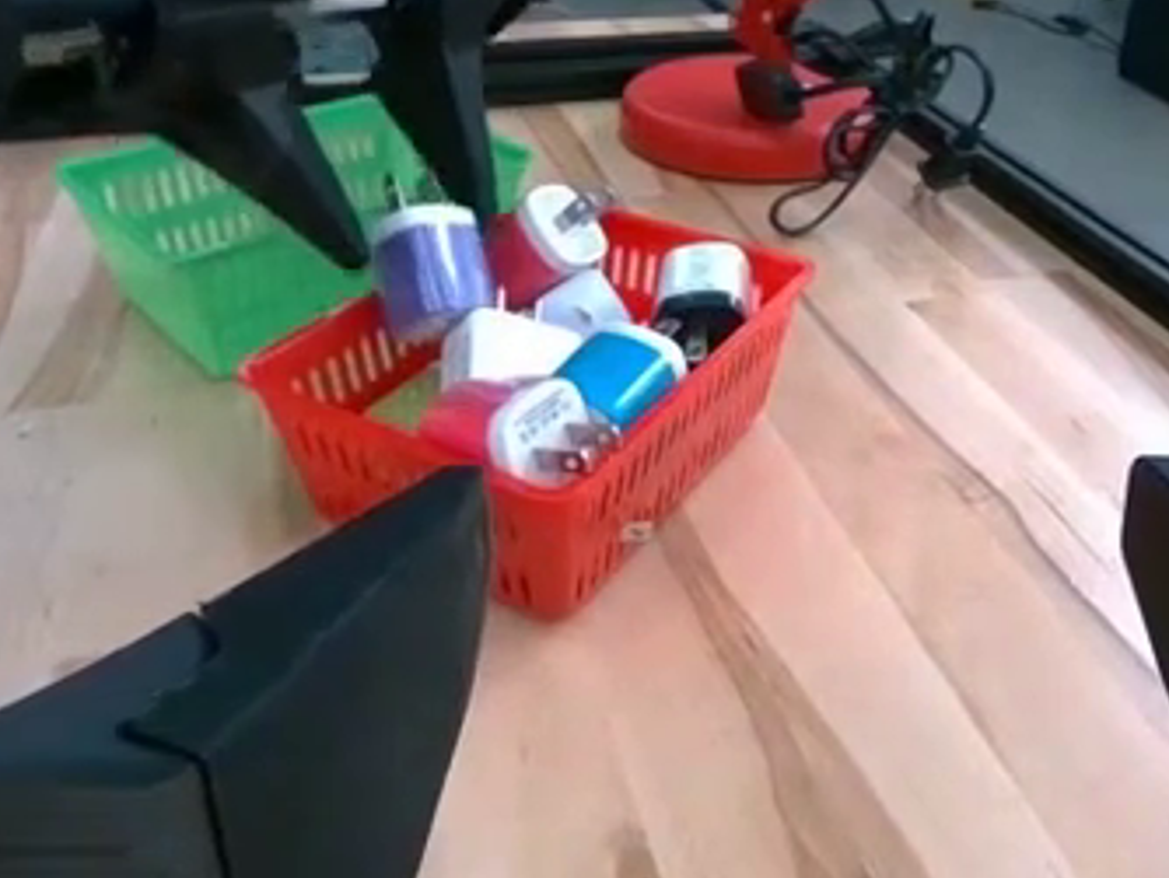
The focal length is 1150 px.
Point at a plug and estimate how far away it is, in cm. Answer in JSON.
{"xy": [428, 264], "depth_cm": 33.7}
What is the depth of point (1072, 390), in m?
0.43
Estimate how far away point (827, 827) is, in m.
0.26
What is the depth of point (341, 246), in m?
0.32
